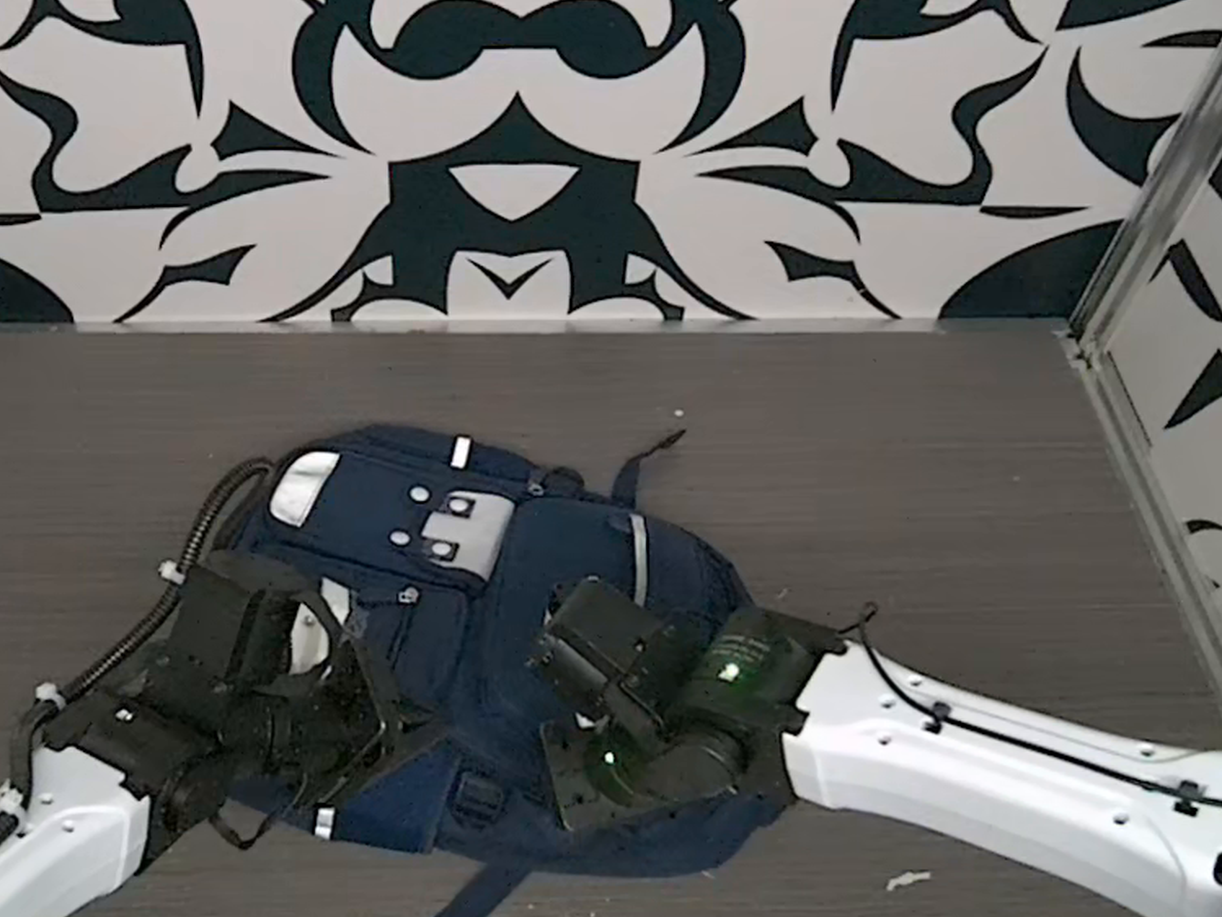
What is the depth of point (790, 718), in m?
0.554
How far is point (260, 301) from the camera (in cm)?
127.0
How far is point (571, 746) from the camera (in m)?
0.737
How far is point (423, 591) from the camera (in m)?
0.916
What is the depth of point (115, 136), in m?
1.125
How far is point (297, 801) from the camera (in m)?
0.768
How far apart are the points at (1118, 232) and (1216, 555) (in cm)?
32.5
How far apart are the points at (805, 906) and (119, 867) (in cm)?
51.4
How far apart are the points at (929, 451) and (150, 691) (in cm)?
77.9
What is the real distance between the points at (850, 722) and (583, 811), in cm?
22.6
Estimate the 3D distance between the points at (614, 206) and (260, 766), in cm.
68.7
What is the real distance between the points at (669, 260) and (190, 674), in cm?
74.8
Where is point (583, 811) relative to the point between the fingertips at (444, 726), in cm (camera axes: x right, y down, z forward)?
8.2, 2.8, -9.9
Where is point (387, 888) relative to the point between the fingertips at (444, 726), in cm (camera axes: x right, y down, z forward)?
-4.2, 12.9, 6.2
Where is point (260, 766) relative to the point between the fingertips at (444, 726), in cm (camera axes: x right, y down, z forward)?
-10.3, -0.4, -12.1
